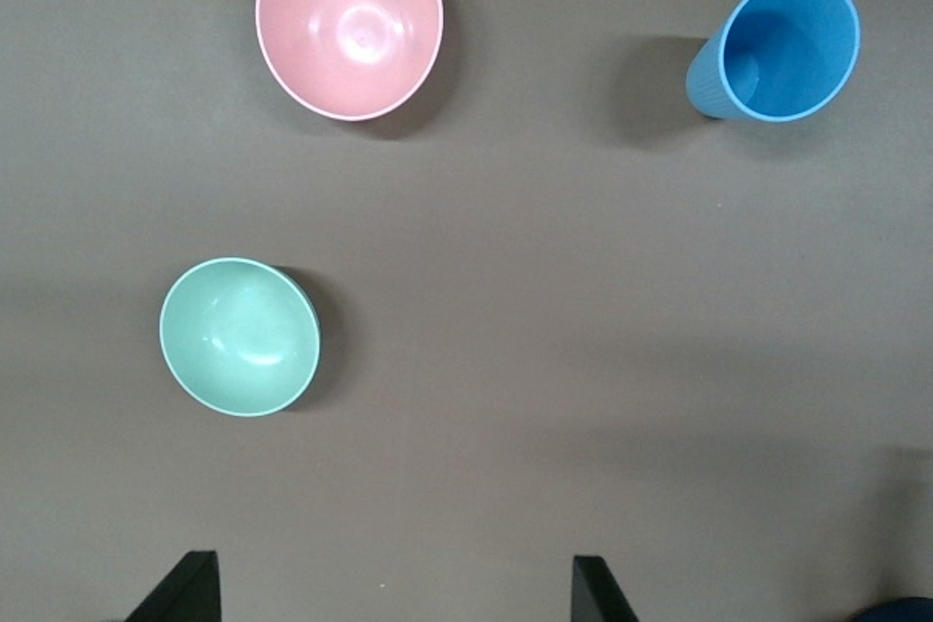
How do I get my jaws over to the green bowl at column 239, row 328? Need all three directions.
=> Left 16.8 cm / up 3.5 cm / forward 38.6 cm.
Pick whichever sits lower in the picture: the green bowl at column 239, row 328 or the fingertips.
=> The fingertips.
